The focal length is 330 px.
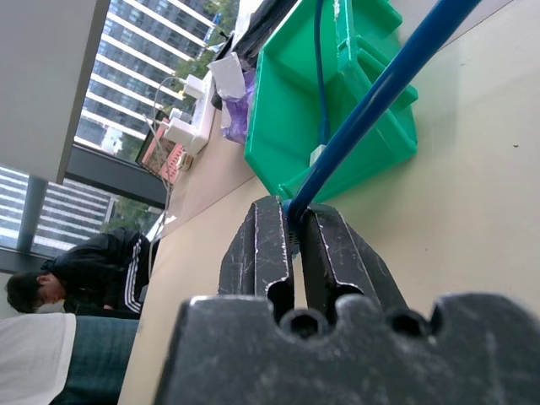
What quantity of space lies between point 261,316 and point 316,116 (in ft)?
0.970

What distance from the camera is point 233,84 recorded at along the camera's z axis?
0.404m

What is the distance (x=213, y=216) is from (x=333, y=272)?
1.447 feet

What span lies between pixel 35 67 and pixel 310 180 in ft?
3.262

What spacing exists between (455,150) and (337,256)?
167 mm

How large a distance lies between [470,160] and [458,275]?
66 millimetres

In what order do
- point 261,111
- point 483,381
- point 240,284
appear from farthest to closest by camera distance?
1. point 261,111
2. point 240,284
3. point 483,381

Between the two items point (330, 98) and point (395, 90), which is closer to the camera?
point (395, 90)

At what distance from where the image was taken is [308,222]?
3.33 inches

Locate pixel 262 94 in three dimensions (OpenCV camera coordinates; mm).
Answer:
(0, -97, 303)

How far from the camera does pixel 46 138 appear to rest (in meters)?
1.021

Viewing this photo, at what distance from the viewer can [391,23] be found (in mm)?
256

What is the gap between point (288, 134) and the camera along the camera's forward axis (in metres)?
0.301

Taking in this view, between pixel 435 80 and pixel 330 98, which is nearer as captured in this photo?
pixel 435 80

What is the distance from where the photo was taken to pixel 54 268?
1.300 metres

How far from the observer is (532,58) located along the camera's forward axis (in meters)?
0.174

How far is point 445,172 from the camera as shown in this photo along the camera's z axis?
0.645ft

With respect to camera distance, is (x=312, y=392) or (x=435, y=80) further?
(x=435, y=80)

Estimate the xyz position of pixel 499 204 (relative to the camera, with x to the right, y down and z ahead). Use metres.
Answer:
(0.119, 0.002, 0.165)

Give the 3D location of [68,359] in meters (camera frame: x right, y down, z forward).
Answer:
(-0.480, 0.394, 0.818)

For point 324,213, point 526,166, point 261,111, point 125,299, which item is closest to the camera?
point 324,213

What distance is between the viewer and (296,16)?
0.288 meters

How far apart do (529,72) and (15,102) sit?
44.05 inches
